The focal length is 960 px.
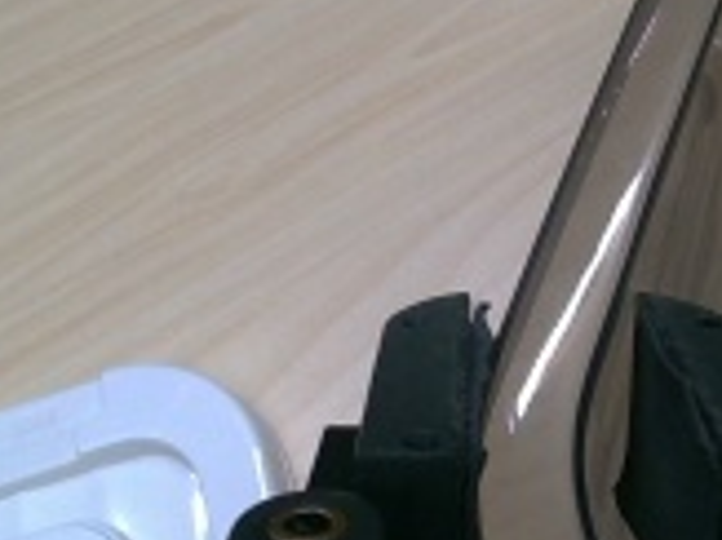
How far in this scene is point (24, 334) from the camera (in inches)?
10.92

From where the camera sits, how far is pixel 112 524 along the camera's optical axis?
23.2 cm

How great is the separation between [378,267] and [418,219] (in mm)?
18

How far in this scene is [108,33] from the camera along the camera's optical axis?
1.124 ft

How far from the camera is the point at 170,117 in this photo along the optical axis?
0.313 meters

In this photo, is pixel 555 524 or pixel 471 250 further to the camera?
pixel 471 250

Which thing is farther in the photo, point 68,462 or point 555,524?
point 68,462

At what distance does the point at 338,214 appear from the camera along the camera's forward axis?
0.907 ft

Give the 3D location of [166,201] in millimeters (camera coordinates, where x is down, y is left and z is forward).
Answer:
(-20, 56, 294)

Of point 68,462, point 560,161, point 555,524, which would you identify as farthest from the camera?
point 560,161

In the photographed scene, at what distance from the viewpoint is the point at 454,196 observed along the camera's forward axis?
0.888 feet

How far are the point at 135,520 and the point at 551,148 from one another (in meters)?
0.148

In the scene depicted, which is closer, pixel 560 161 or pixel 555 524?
pixel 555 524

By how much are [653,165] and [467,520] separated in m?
0.038

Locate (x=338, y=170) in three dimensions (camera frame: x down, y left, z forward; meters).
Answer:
(-0.029, 0.005, 0.286)

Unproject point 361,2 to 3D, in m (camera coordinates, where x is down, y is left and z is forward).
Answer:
(-0.088, -0.001, 0.324)

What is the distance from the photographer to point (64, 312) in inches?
10.98

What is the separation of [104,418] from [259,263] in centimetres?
5.9

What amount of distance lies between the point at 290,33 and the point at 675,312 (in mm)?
248

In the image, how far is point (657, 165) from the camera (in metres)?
0.090

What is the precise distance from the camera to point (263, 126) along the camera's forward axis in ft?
0.991

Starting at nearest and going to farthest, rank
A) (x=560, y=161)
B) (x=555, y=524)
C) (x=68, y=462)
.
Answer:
(x=555, y=524) → (x=68, y=462) → (x=560, y=161)

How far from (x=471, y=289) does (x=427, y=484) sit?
180 millimetres
